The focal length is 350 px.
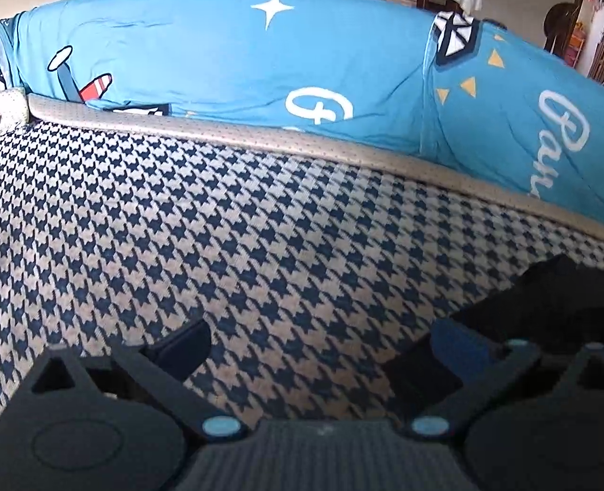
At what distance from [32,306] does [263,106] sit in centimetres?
31.3

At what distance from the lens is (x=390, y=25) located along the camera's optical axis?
310 mm

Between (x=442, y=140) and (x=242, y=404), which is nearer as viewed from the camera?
(x=242, y=404)

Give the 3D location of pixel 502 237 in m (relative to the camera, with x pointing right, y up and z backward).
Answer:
(0.196, 0.007, -0.306)

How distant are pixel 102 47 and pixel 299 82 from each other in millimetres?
293

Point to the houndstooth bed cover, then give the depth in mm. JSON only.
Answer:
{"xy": [223, 244], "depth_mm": 279}

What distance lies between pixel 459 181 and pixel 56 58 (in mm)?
594

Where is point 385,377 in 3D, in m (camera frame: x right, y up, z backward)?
(0.054, -0.086, -0.214)

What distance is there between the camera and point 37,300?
0.223 m

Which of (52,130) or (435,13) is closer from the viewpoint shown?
(435,13)

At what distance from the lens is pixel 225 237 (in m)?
0.284

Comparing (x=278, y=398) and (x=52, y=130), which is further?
(x=52, y=130)

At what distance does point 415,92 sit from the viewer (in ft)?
1.101

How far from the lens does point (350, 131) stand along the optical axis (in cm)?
37.1

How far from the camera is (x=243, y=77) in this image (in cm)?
36.7

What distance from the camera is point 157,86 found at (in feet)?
1.279

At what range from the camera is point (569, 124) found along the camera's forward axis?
0.995 feet

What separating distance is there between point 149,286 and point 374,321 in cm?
16.8
